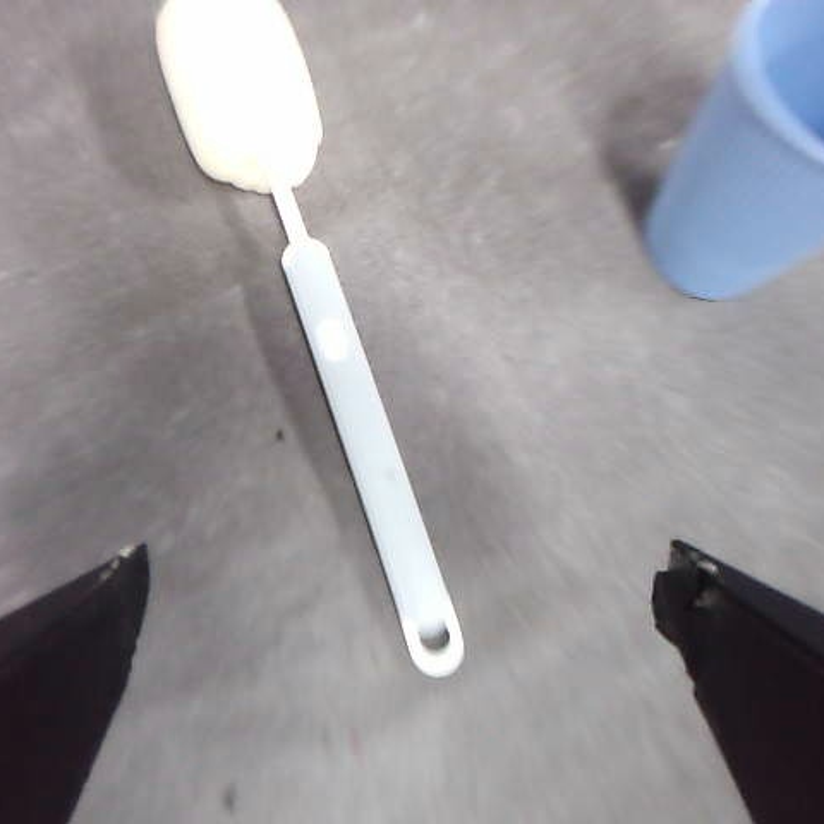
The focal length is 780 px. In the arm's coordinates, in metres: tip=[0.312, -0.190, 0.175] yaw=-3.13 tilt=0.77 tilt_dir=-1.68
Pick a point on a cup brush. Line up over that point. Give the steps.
Cup brush: pixel (363, 414)
Spot straight below the gripper: (357, 680)
Offset right in the picture ≈ -0.001 m
Offset up in the picture ≈ 0.096 m
Picture right, in the arm's axes = (cos(yaw), sin(yaw)) = (cos(-3.13), sin(-3.13)) = (-1.000, -0.012)
Picture up, in the arm's axes = (-sin(yaw), cos(yaw)) = (0.012, -1.000)
Move = offset right * picture right + offset up * picture up = -0.001 * (-1.000, -0.012) + 0.096 * (0.012, -1.000) = (0.002, -0.096) m
New position = tip + move = (0.312, -0.190) + (0.002, -0.096) = (0.314, -0.286) m
Length of the move = sqrt(0.002^2 + (-0.096)^2) = 0.096 m
Lined up before the move (within 0.02 m)? 0.096 >= 0.02, so no
